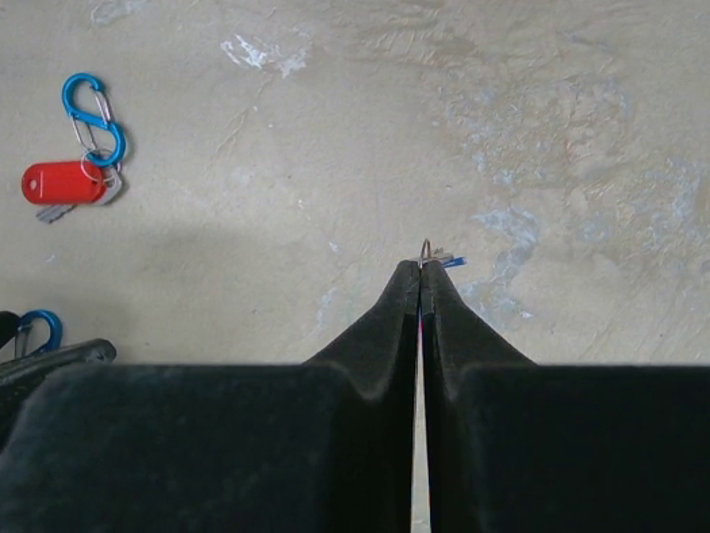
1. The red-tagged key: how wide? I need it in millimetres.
21 mm
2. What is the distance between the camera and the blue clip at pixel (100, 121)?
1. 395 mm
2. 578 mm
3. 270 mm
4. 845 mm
3
